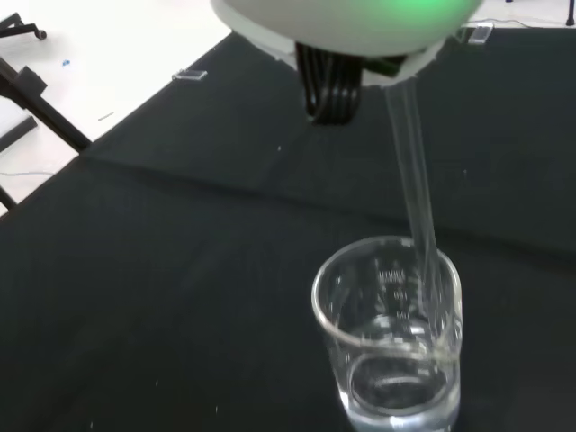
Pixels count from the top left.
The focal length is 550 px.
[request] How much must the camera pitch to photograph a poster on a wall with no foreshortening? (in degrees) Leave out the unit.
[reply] 40
